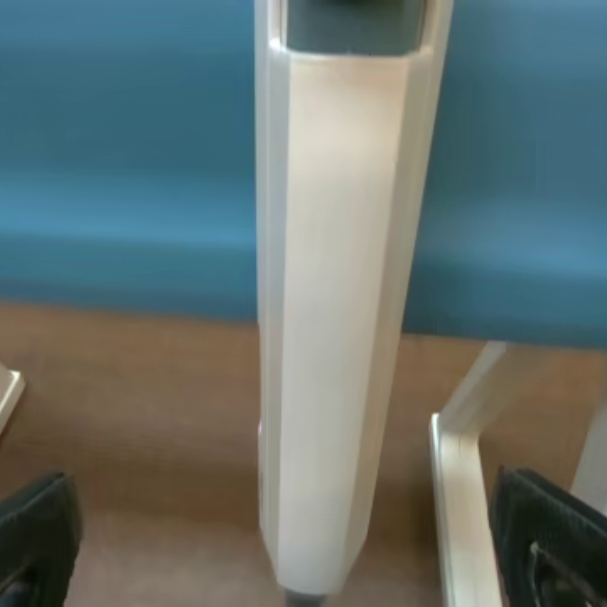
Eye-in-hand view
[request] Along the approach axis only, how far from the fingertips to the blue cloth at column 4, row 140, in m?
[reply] 0.045
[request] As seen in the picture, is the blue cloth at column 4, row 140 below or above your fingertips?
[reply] above
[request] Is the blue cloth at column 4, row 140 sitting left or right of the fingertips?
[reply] left
